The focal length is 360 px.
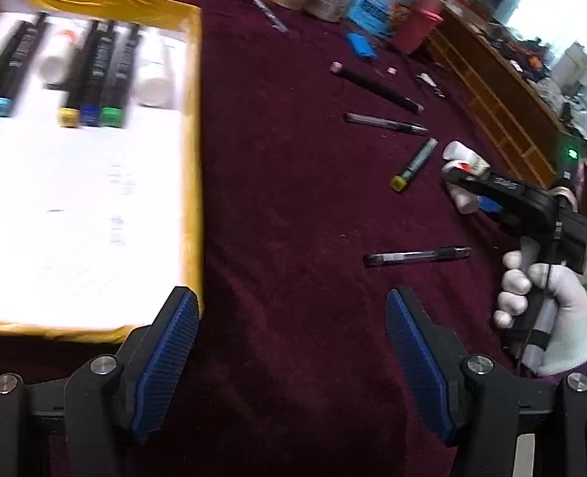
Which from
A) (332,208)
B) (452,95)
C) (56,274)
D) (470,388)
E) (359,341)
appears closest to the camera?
(470,388)

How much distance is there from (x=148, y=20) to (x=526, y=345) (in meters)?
0.459

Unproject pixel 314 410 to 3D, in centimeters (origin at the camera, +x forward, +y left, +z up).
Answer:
(18.6, -1.2, -9.6)

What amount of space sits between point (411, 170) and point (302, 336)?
0.227 m

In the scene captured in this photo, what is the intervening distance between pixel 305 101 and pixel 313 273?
7.97 inches

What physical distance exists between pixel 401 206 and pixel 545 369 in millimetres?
211

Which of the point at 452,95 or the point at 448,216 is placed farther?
the point at 452,95

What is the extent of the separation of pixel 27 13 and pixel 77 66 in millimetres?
135

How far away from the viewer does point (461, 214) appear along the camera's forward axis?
15.07 inches

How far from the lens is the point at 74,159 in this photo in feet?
0.636

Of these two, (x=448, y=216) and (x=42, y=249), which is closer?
(x=42, y=249)

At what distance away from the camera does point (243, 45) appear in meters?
0.368

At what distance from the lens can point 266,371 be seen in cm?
18.7

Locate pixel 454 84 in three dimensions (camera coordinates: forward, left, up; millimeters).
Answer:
(641, -333, 306)

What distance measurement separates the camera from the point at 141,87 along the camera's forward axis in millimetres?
229

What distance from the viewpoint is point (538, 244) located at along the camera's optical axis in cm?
27.3

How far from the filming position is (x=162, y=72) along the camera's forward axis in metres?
0.235

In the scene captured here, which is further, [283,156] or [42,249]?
[283,156]

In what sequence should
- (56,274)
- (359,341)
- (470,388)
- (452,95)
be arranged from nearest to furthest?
(470,388)
(56,274)
(359,341)
(452,95)

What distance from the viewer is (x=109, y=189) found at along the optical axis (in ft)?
0.645

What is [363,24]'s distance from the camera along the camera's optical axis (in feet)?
1.754

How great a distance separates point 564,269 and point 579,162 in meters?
0.098

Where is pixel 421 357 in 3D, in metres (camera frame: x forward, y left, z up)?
(0.081, -0.031, -0.029)
